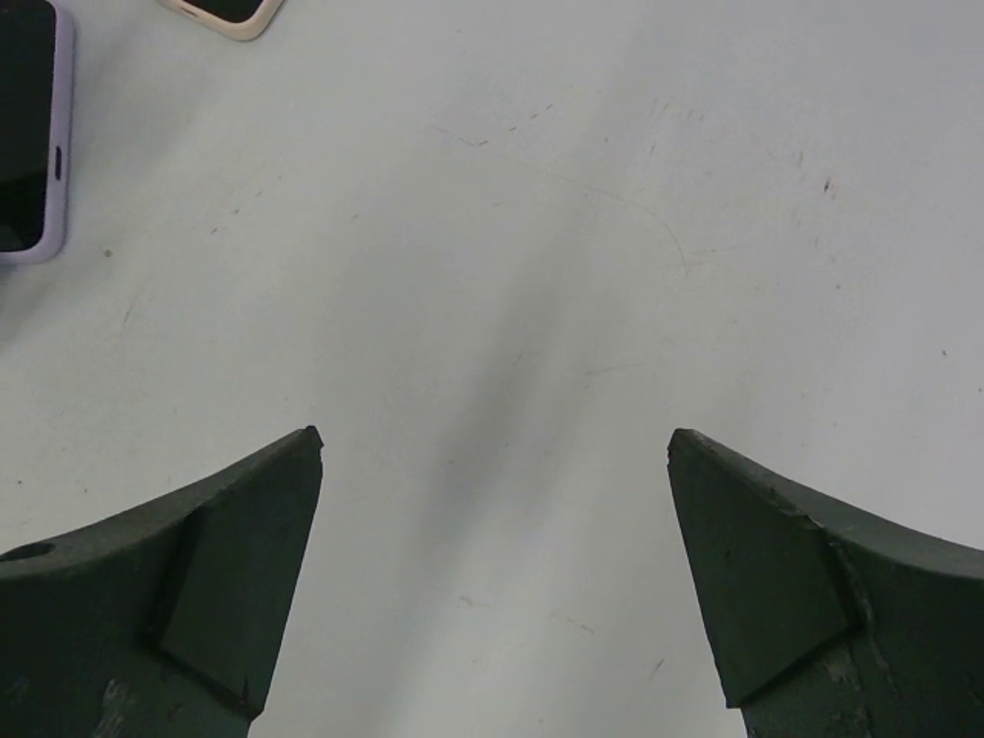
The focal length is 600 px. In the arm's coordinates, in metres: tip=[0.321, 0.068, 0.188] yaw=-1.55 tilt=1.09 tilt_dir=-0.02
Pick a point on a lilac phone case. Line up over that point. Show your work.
Lilac phone case: at (56, 203)
Going straight down, the gripper lands at: (476, 470)
Gap right in the image ≈ -0.225 m
Gap up in the image ≈ 0.140 m
Image right, in the arm's axes = (cos(yaw), sin(yaw)) = (cos(-1.55), sin(-1.55)) = (0.021, -1.000)
Image up, in the arm's axes = (-sin(yaw), cos(yaw)) = (1.000, 0.021)
Move = gap right · image right + gap up · image up = -0.225 · (0.021, -1.000) + 0.140 · (1.000, 0.021) = (0.135, 0.228) m
Target = tip + move = (0.321, 0.068) + (0.135, 0.228) = (0.456, 0.296) m
Length of the move = √(0.135² + 0.228²) = 0.265 m
Lined up before moving (within 0.02 m)? 0.265 ≥ 0.02, so no
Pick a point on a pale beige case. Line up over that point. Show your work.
Pale beige case: at (243, 31)
Going straight down, the gripper lands at: (476, 470)
Gap right in the image ≈ -0.132 m
Gap up in the image ≈ 0.243 m
Image right, in the arm's axes = (cos(yaw), sin(yaw)) = (cos(-1.55), sin(-1.55)) = (0.021, -1.000)
Image up, in the arm's axes = (-sin(yaw), cos(yaw)) = (1.000, 0.021)
Move = gap right · image right + gap up · image up = -0.132 · (0.021, -1.000) + 0.243 · (1.000, 0.021) = (0.240, 0.137) m
Target = tip + move = (0.321, 0.068) + (0.240, 0.137) = (0.561, 0.205) m
Length of the move = √(0.240² + 0.137²) = 0.276 m
Lined up before moving (within 0.02 m)? 0.276 ≥ 0.02, so no
